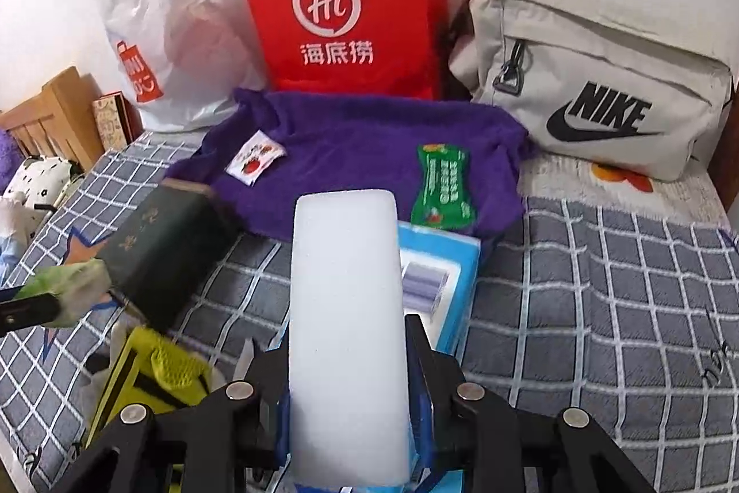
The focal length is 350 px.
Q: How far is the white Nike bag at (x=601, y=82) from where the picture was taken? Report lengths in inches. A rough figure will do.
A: 11
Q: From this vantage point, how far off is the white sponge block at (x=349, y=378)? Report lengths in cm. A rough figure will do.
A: 8
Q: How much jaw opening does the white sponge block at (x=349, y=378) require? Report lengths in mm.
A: 31
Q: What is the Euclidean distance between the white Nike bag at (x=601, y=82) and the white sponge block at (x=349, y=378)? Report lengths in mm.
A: 363
